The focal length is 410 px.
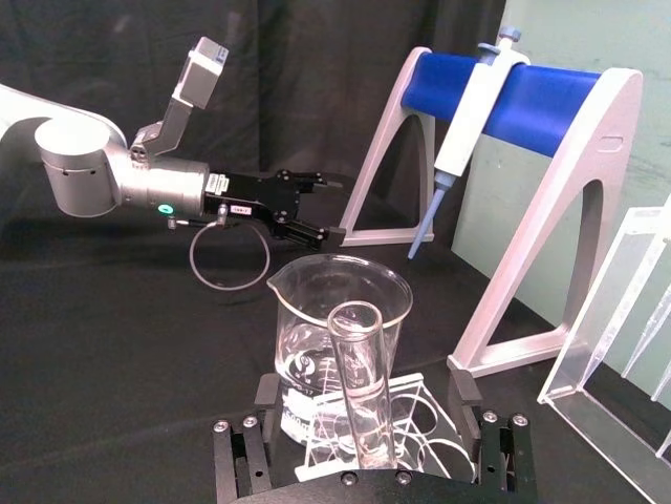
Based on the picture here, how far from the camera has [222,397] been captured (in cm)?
33.7

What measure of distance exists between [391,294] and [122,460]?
0.221 metres

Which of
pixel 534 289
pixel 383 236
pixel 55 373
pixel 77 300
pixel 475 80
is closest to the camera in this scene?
pixel 55 373

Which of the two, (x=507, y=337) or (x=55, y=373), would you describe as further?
(x=507, y=337)

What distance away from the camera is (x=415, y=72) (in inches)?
20.28

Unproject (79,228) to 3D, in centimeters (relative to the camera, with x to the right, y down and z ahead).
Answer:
(-34.5, -3.3, 55.3)

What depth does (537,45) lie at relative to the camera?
2.546 ft

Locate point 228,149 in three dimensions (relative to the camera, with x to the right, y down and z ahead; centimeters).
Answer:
(-21.3, -20.6, 82.5)

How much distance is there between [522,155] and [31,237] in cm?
85.0

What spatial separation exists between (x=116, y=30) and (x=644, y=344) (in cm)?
81.1

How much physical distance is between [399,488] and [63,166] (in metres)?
0.399

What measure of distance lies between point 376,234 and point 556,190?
338mm

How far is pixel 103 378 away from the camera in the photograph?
0.341 meters

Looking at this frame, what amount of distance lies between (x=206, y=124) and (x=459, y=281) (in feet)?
1.807

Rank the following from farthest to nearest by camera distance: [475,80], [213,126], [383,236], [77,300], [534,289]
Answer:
[534,289], [213,126], [383,236], [77,300], [475,80]

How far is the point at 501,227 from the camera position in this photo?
92.2cm

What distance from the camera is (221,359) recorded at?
373 millimetres

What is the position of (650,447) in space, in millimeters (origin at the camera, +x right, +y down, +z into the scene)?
(259, 160, 336)

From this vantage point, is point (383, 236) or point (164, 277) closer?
point (164, 277)

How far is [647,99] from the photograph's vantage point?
2.062 feet

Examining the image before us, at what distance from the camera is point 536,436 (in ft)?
1.115

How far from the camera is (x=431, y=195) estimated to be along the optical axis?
637mm

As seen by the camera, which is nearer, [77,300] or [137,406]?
[137,406]
